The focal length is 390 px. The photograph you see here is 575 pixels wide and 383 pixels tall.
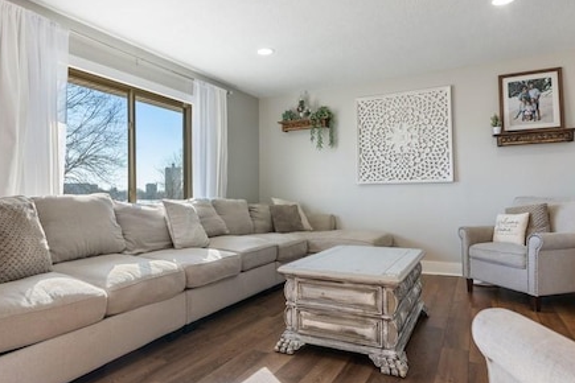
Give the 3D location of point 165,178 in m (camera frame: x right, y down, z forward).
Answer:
(-1.31, -0.14, 4.05)

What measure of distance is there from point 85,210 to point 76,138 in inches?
34.1

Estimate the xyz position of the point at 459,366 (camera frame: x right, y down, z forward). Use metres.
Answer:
(0.90, 0.92, 2.14)

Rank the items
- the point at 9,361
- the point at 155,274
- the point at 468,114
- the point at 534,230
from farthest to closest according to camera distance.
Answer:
the point at 468,114 → the point at 534,230 → the point at 155,274 → the point at 9,361

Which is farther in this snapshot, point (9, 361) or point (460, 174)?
point (460, 174)

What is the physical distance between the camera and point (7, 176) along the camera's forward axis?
237 centimetres

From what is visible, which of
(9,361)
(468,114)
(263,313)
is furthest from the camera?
(468,114)

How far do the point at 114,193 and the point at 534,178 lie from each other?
421cm

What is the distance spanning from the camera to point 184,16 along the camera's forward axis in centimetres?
288

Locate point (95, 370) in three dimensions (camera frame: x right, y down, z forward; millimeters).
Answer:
(-1001, 930, 1958)

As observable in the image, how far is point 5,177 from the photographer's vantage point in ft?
7.76

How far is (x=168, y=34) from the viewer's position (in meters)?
3.22

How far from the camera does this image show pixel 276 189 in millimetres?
5482

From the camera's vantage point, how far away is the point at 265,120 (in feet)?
18.2

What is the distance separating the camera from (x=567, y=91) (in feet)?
13.4

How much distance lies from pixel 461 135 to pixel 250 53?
2.52 m

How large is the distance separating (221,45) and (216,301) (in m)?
2.27

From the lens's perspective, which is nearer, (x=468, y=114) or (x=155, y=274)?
(x=155, y=274)

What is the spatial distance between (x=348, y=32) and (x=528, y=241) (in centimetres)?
225

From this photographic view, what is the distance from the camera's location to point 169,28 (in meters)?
3.09

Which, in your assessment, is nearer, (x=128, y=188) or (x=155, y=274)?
(x=155, y=274)

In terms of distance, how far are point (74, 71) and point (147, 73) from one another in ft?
2.46

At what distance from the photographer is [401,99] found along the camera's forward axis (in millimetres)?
4696
